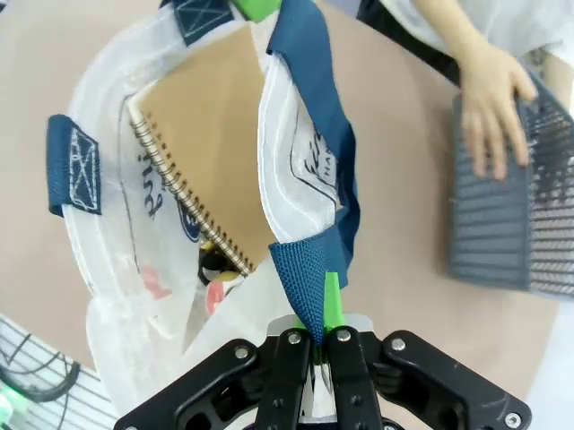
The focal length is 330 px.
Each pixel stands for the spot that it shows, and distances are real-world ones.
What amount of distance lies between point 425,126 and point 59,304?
1.824 ft

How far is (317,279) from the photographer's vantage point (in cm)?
11.6

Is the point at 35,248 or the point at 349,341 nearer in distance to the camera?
the point at 349,341

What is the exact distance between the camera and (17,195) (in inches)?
11.50

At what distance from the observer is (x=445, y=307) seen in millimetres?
426

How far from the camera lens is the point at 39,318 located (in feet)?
0.931

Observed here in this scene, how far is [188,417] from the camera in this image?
7.6cm

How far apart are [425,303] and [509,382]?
0.277 metres

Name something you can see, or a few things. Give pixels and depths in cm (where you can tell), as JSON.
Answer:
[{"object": "navy handle", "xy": [313, 260], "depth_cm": 11.8}, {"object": "tan-brown spiral notebook", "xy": [216, 134]}]

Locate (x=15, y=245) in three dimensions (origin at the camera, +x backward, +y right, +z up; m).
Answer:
(-0.285, -0.325, -0.029)

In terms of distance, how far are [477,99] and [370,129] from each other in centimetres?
16.7

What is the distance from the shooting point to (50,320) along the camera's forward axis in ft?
0.945

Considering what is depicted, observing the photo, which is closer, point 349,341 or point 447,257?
point 349,341

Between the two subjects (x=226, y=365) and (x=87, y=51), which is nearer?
(x=226, y=365)

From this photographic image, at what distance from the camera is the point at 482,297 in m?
0.450

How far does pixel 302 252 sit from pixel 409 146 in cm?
39.3

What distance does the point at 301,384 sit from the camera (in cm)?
8.4

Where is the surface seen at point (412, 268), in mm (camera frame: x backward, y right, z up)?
(-421, 164, -64)
